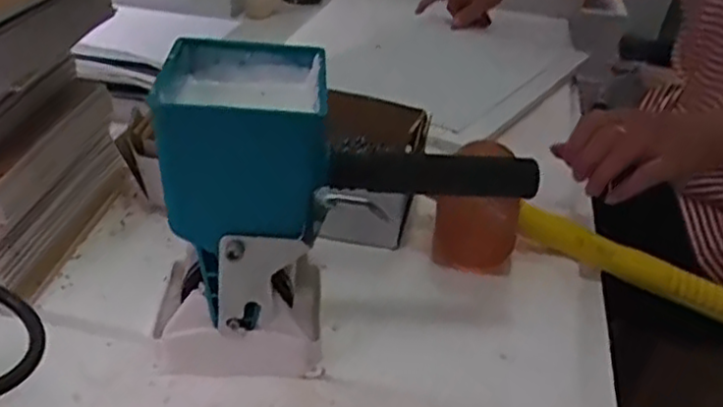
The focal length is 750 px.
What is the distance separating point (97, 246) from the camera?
0.589 meters

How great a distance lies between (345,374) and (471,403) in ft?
0.268

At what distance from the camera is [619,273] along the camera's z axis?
2.085 feet

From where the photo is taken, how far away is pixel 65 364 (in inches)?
18.64

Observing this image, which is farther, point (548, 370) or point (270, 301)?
point (548, 370)

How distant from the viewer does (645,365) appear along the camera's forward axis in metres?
0.878

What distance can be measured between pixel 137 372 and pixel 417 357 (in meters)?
0.180

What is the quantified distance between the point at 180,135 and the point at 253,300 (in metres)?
0.110

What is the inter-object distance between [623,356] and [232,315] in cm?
59.2

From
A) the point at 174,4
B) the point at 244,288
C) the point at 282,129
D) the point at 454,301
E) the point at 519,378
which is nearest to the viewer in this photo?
the point at 282,129

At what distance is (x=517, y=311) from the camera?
0.553 m

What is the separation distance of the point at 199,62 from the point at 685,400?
0.732m

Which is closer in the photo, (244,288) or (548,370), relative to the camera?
(244,288)

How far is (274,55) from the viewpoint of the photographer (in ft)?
1.565

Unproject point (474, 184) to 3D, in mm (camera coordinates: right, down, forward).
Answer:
(70, -12, 463)

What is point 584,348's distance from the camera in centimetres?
53.8

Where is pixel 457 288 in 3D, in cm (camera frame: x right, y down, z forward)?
(7.3, 6.5, 57.2)

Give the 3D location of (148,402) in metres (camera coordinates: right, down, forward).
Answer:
(-0.127, 0.118, 0.444)

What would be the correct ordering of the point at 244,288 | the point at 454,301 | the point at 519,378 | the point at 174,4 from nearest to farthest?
1. the point at 244,288
2. the point at 519,378
3. the point at 454,301
4. the point at 174,4

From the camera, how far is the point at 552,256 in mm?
624

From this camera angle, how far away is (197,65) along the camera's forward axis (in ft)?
1.560

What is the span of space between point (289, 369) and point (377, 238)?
180 millimetres
